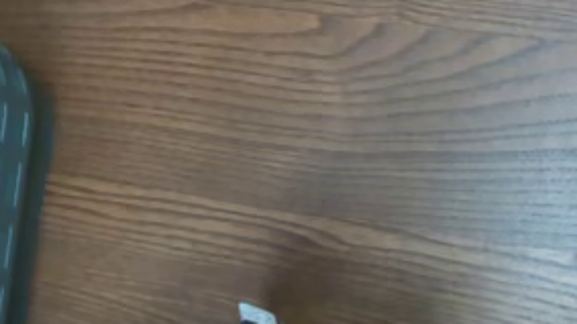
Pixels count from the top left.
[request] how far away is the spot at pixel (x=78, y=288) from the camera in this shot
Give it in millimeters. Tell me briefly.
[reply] Looking through the camera, the spot at pixel (x=78, y=288) is about 427 millimeters away.
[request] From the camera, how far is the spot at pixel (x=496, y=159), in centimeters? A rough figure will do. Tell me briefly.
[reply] The camera is separated from the spot at pixel (x=496, y=159) by 37 centimeters.
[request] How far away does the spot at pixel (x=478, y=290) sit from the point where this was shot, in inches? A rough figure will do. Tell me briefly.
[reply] Along the camera's viewing axis, the spot at pixel (x=478, y=290) is 15 inches out.
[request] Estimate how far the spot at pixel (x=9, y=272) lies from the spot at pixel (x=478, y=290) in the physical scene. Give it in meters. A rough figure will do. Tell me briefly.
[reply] distance from the spot at pixel (x=478, y=290) to the spot at pixel (x=9, y=272) is roughly 0.27 meters
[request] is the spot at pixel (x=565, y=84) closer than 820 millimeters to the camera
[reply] yes
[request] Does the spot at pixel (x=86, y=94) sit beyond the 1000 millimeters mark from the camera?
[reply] no
